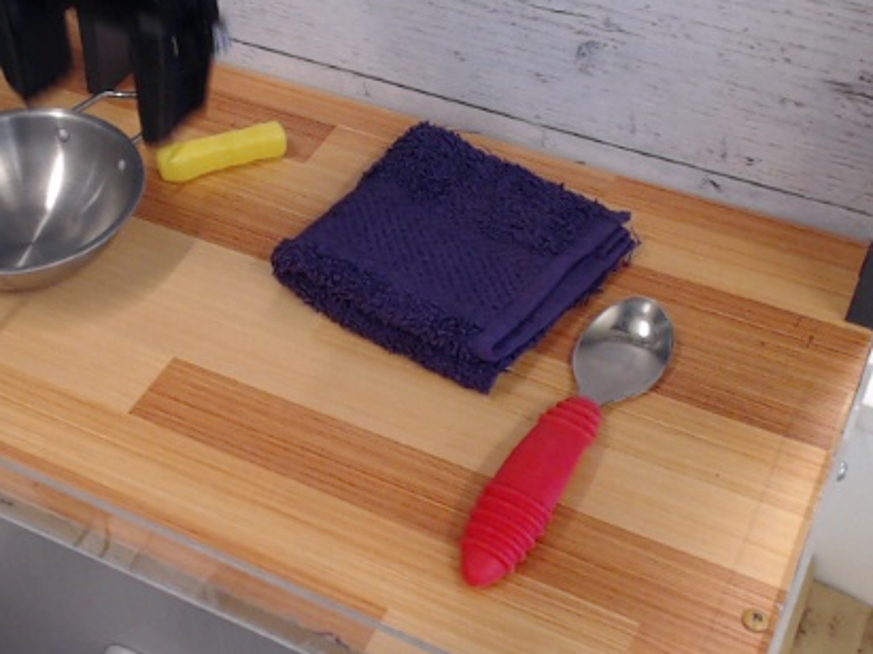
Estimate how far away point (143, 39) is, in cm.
40.1
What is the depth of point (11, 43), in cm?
43.7
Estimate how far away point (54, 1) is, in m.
0.426
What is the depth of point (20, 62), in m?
0.444
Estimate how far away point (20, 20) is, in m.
0.436
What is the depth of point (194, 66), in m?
0.432
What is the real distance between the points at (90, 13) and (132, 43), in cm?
2.6
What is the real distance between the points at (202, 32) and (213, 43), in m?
0.005
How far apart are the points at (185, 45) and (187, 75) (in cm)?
2.6
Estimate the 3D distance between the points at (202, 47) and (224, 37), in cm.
0.9
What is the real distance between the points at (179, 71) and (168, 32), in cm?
1.6
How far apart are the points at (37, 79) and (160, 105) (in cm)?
6.3
